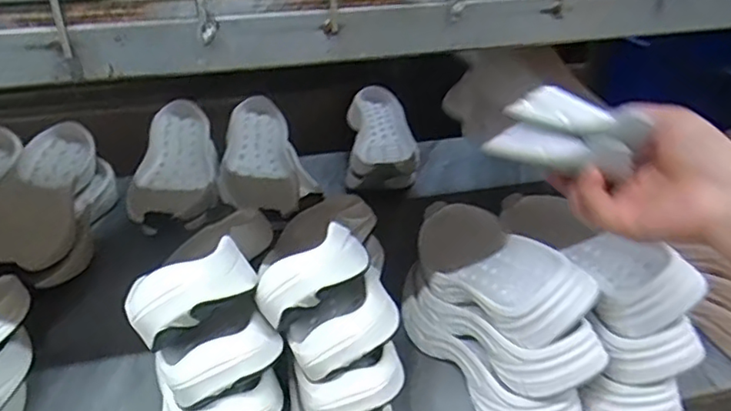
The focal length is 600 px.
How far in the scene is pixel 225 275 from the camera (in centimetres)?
42.1

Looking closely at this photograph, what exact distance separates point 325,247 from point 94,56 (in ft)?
0.693

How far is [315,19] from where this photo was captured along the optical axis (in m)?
0.323

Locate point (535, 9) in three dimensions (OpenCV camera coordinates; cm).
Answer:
(9.8, -11.3, 34.8)

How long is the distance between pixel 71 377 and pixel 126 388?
60mm

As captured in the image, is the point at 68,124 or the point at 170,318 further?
the point at 68,124

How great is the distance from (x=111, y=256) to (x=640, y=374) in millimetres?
642

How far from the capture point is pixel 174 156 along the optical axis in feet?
3.020

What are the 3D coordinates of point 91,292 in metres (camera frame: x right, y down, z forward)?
(-0.342, 0.108, 0.754)

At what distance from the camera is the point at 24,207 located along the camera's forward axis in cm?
78.1

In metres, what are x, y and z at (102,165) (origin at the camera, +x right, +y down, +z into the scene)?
(-0.411, -0.062, 0.945)

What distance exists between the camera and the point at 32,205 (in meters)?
0.787

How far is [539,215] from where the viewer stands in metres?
0.720

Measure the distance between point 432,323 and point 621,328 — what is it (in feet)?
0.593

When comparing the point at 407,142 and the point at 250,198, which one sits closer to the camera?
the point at 250,198

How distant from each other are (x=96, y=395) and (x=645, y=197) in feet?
1.695

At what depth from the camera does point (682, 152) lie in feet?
1.210

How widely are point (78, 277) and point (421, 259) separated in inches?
17.27

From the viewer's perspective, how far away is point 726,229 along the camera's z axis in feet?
1.135

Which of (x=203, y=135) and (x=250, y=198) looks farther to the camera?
(x=203, y=135)

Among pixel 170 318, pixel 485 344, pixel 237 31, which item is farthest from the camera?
pixel 485 344

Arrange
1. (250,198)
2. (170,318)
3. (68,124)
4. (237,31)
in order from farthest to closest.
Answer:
(68,124)
(250,198)
(170,318)
(237,31)

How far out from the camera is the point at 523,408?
51.0 cm
